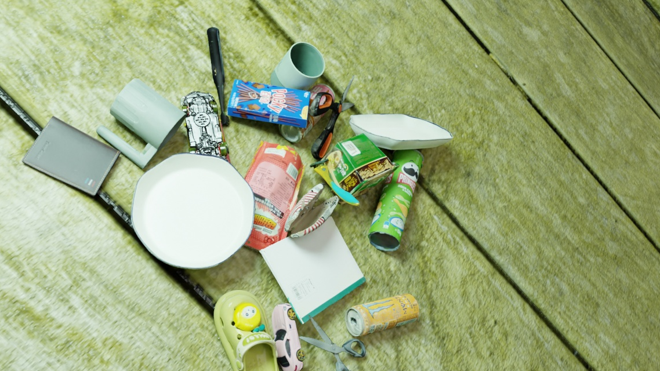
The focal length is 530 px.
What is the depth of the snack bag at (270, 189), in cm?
100.2
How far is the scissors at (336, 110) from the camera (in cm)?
113.0
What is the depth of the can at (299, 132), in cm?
111.9
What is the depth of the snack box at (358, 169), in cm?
109.6
